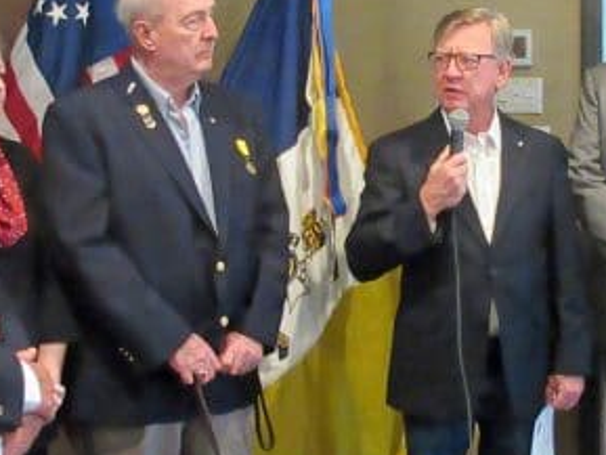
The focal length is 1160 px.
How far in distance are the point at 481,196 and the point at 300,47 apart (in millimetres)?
720

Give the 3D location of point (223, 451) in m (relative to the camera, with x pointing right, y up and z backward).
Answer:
(-0.16, -0.46, -2.37)

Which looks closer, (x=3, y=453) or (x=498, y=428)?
(x=3, y=453)

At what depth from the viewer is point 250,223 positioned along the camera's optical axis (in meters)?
2.36

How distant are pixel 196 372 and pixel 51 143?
1.69 ft

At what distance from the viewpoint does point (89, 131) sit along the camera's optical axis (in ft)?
7.25

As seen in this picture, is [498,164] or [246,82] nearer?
[498,164]

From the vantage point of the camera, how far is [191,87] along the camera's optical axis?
2334 millimetres

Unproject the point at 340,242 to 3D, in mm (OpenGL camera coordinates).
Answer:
(99, -38, -2997)

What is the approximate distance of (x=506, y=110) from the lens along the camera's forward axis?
11.2 ft

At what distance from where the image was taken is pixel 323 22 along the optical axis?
299 centimetres

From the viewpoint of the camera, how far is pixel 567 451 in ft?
11.2

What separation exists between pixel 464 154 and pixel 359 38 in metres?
1.29

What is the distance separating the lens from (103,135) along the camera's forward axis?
221 centimetres

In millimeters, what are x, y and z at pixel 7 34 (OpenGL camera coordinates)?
(-911, 597, -3650)

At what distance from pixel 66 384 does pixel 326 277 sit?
853 millimetres

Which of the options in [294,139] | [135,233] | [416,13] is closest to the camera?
[135,233]

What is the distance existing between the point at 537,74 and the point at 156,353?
1.68 meters

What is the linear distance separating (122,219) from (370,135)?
1.52 m

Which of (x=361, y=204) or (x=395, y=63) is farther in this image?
(x=395, y=63)

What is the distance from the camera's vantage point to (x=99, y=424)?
2252mm

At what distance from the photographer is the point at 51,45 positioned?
9.84 feet

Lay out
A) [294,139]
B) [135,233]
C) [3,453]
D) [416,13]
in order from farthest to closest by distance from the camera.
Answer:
[416,13]
[294,139]
[135,233]
[3,453]
